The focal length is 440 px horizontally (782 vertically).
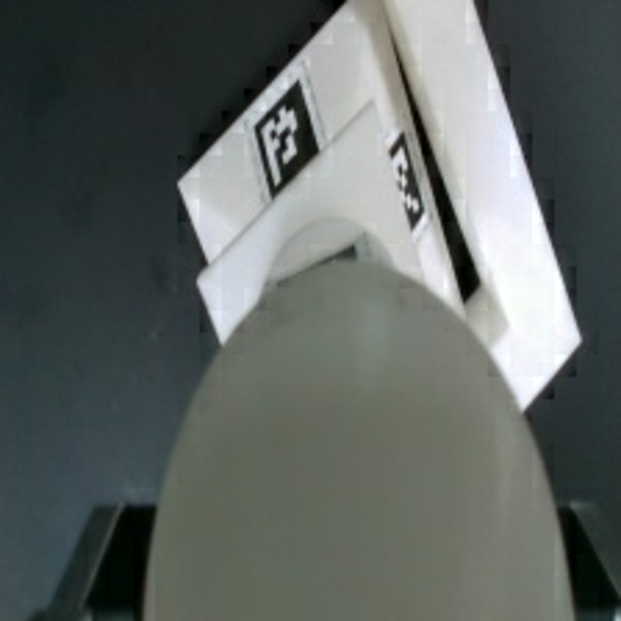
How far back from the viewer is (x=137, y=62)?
0.555 feet

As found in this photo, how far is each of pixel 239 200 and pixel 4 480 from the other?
0.138 meters

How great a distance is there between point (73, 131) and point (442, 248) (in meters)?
0.146

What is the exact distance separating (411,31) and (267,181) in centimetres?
5.7

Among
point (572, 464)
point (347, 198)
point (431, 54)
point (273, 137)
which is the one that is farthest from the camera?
point (572, 464)

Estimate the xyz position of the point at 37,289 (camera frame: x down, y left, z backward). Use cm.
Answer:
(-0.4, 11.7, -18.5)

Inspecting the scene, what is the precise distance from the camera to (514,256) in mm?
153

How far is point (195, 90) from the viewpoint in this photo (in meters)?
0.171

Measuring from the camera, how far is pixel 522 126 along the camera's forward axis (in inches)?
6.87

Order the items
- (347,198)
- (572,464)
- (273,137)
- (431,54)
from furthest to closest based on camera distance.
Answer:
(572,464) > (273,137) > (431,54) > (347,198)

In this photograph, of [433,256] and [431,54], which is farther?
[433,256]

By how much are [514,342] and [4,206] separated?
7.95 inches

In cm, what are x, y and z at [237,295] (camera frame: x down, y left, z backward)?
(-0.2, 2.1, -12.0)

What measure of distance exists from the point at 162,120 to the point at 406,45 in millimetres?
95

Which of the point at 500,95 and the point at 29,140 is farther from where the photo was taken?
the point at 29,140

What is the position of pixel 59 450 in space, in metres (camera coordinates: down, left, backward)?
(0.037, 0.115, -0.198)

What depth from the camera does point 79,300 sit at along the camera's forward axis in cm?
18.6

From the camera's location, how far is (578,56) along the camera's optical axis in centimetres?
17.0

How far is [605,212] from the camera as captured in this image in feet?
0.593

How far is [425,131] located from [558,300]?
0.058 meters

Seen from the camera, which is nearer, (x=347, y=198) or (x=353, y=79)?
(x=347, y=198)

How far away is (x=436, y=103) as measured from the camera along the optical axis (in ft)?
0.468

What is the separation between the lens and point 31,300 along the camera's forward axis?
0.186 meters
